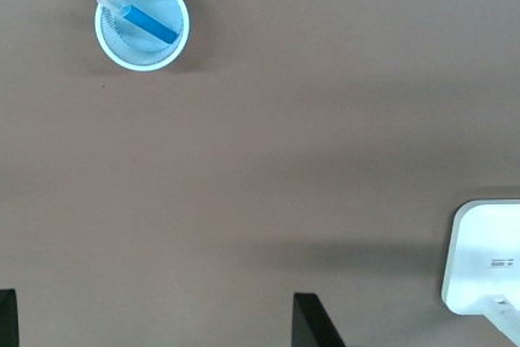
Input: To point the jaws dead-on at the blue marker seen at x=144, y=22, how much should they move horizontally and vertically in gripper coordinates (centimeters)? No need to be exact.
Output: To center the blue marker seen at x=144, y=22 on the tool axis, the gripper moves 3 cm left and 14 cm up.
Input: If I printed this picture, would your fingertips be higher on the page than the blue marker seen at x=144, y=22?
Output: No.
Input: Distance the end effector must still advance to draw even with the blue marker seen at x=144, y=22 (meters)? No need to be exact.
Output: Projected onto the approach axis, the distance from the fingertips to the blue marker seen at x=144, y=22 comes to 0.33 m.
